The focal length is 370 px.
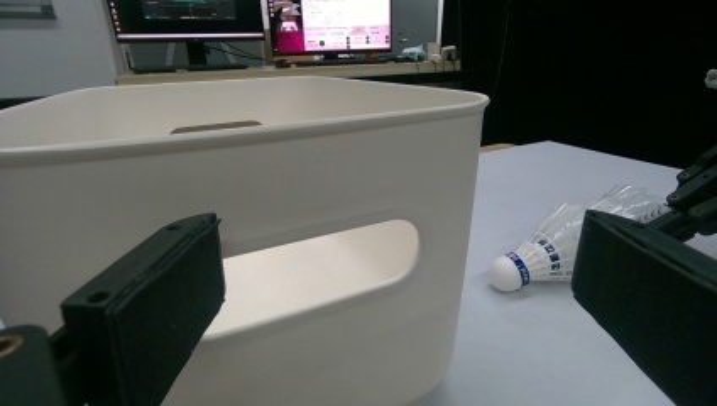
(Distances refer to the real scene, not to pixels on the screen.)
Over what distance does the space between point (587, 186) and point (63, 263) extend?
0.526 m

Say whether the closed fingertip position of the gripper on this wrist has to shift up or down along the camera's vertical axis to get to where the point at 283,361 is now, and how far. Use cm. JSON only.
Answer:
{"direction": "down", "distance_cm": 4.9}

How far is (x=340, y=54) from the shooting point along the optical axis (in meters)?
1.803

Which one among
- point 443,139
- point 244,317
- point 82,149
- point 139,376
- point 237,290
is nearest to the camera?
point 139,376

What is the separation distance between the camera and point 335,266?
29.8 centimetres

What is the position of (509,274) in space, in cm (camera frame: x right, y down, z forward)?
(10.9, 5.2, 26.4)

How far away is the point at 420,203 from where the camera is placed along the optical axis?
5.38 inches

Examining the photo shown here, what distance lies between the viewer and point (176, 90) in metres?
0.306

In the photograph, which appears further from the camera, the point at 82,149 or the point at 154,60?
the point at 154,60

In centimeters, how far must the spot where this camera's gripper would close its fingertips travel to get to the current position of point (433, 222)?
3.6

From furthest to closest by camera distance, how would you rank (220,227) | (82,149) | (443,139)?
1. (443,139)
2. (220,227)
3. (82,149)

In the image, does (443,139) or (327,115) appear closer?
(443,139)

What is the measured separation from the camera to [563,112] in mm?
1276

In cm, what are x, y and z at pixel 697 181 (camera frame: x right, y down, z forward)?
(24.0, -1.5, 25.8)

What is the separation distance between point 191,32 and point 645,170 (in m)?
1.619

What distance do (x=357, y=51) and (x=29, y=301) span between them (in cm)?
189.2

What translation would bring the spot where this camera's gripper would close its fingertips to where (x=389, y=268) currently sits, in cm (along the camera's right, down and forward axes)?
(1.2, 3.8, 14.5)

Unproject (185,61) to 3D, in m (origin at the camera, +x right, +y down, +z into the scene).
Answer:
(-0.905, -0.736, 1.899)

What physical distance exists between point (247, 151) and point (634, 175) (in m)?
0.580

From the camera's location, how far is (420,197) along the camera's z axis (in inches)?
5.34

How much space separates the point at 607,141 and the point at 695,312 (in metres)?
1.330

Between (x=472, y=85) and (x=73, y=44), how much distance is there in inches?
55.65

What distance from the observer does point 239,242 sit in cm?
10.9

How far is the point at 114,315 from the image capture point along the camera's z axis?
5.2 centimetres

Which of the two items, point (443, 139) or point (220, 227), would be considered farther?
point (443, 139)

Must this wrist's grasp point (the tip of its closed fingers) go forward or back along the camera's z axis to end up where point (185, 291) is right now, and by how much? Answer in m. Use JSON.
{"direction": "back", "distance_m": 0.043}

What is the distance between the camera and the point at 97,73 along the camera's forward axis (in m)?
1.128
